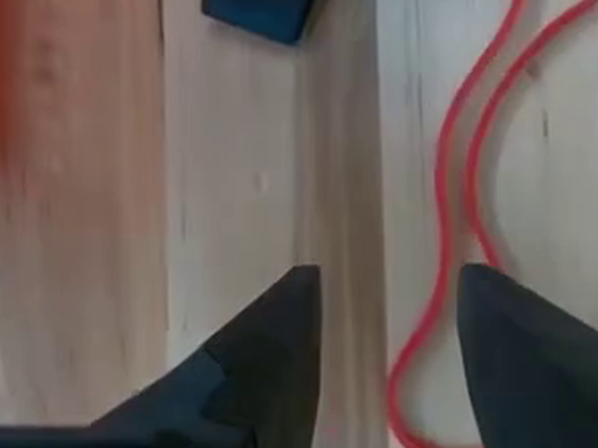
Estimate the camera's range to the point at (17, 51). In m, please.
0.140 m

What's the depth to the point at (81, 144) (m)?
0.139 m

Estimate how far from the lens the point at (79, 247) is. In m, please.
0.139 m

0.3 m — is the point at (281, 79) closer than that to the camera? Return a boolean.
True

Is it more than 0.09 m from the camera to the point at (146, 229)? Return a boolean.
True

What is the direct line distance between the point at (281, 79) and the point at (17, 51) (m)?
0.058 m

